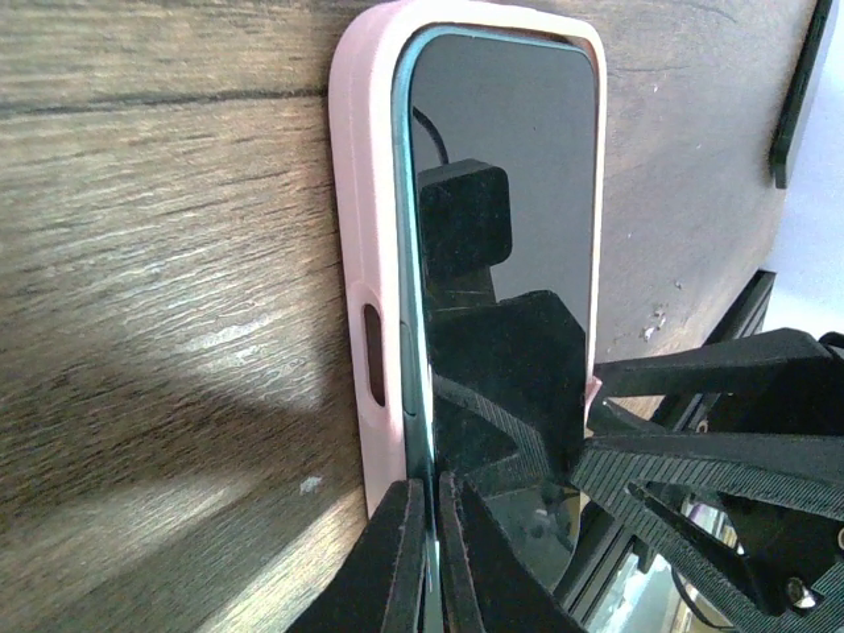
The side offset from the fingertips to the phone at (467, 106) works out to 0.6cm right.
Per the wrist feed, pointing the jaws at the pink case at (367, 53) needs a move up.
Only counting the approach direction, the phone at (467, 106) is forward of the fingertip plane by 1.6cm.
The gripper's vertical error to the phone at (467, 106), expressed in its own frame, is 6.8cm up.
Compared with the fingertips, the pink case at (367, 53) sits off to the side by 0.8cm left.
